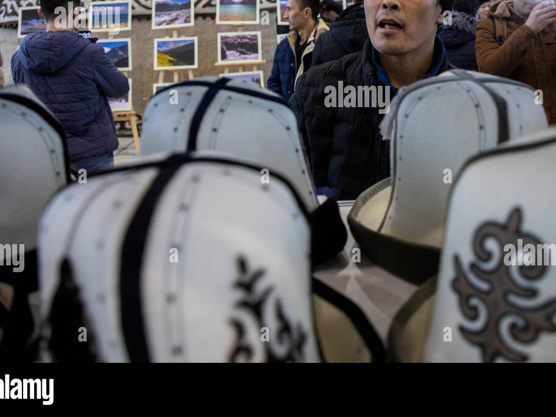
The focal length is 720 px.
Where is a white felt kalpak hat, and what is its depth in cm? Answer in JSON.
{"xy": [179, 266], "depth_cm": 75.0}
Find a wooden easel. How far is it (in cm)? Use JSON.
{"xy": [126, 113], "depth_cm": 403.0}
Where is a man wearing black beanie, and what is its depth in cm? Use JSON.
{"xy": [375, 68], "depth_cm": 137.5}
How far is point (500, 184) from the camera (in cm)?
78.7
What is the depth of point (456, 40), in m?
2.42
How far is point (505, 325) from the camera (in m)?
0.79
